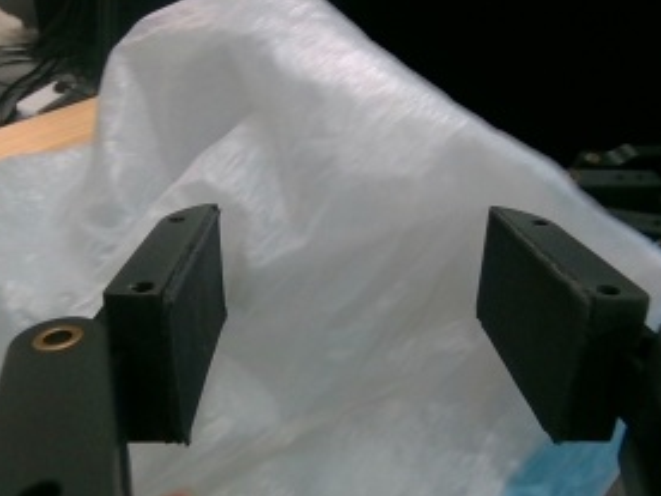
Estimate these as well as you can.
depth from camera for the point at (607, 391) I'd say 0.077 m.
the point at (70, 68) further from lens than the point at (44, 470)
Yes or no? yes
If you measured straight from the point at (85, 132) to the point at (20, 113) with a ruler, what would you get? 1.278 m
Give the depth of the point at (20, 113) relative to the camera. I'd say 1.611 m.
